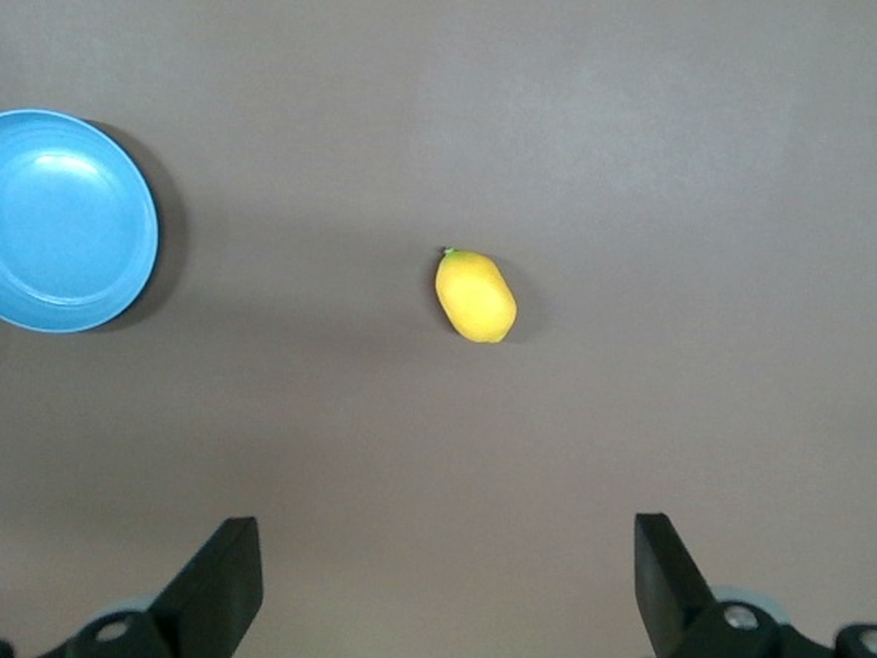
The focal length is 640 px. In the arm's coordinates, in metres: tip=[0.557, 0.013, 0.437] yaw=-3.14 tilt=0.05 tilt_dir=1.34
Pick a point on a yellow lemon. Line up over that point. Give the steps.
Yellow lemon: pixel (477, 301)
Spot straight below the gripper: (479, 288)
Gap right in the image ≈ -0.001 m
Gap up in the image ≈ -0.011 m
Image right, in the arm's axes = (cos(yaw), sin(yaw)) = (cos(-3.14), sin(-3.14)) = (-1.000, -0.002)
Image up, in the arm's axes = (-sin(yaw), cos(yaw)) = (0.002, -1.000)
Move = gap right × image right + gap up × image up = -0.001 × (-1.000, -0.002) + (-0.011) × (0.002, -1.000) = (0.001, 0.011) m
New position = tip + move = (0.557, 0.013) + (0.001, 0.011) = (0.558, 0.024) m
Distance to move = √(0.001² + 0.011²) = 0.011 m
Lined up to begin with (within 0.02 m)? 0.011 < 0.02, so yes
